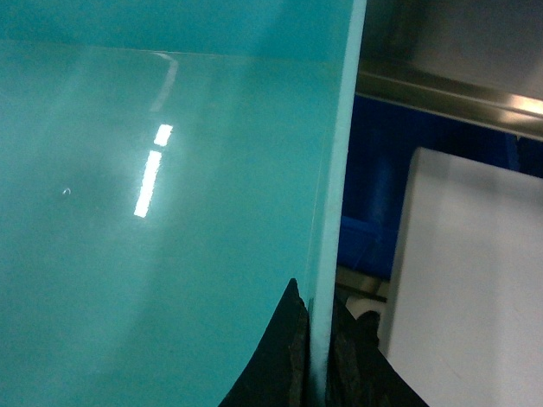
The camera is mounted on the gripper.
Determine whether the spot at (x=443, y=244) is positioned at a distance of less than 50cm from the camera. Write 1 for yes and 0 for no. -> 1
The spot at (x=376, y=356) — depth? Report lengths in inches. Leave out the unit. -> 2.7
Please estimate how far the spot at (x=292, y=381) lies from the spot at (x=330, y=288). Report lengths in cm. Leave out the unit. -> 2.4
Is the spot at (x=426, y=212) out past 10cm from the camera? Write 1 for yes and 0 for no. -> 1
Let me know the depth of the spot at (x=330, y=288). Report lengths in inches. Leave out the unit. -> 3.2
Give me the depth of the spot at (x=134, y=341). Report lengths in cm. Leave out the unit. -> 16.8
